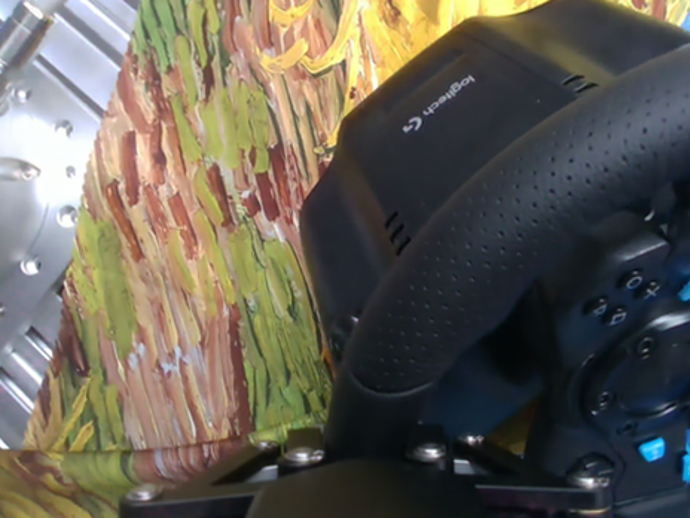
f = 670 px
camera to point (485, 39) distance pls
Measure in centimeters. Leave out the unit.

35.5

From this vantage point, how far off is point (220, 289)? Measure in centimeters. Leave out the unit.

47.4

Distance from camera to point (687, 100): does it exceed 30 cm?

no

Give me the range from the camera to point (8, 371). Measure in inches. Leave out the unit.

20.0

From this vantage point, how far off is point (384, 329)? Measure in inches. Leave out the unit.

7.4

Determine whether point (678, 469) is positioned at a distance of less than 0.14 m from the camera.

no

